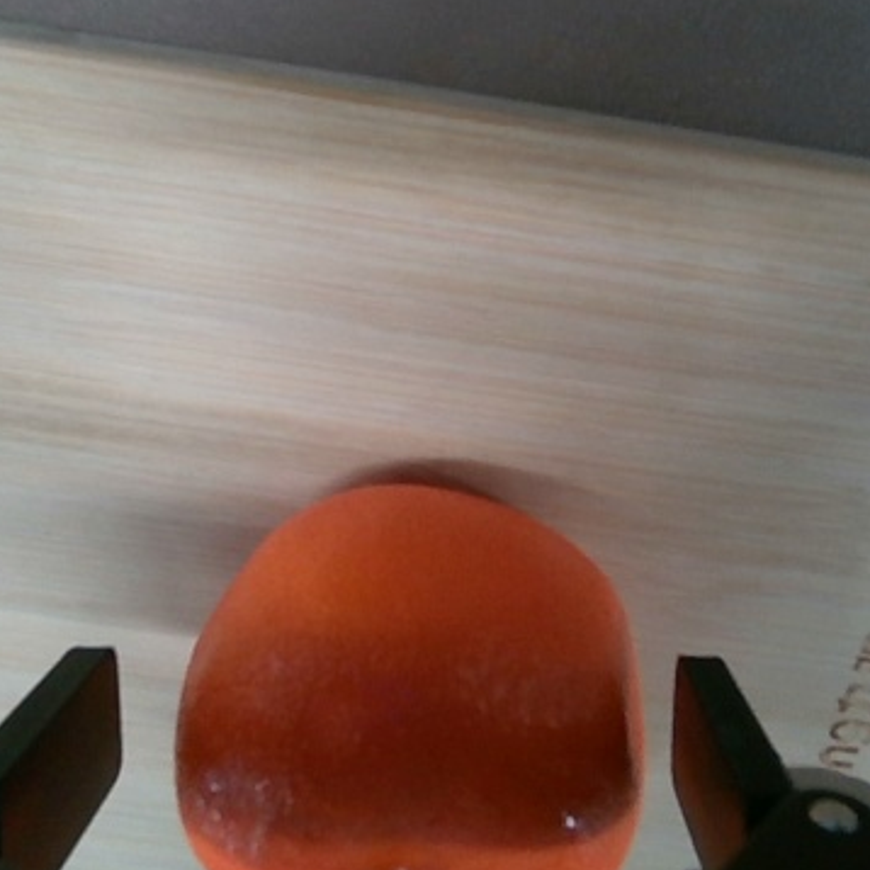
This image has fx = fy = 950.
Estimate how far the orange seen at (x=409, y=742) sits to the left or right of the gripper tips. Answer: From here, 0.4 centimeters to the right.
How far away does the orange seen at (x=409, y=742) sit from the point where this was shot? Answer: It's about 12.2 centimeters away.
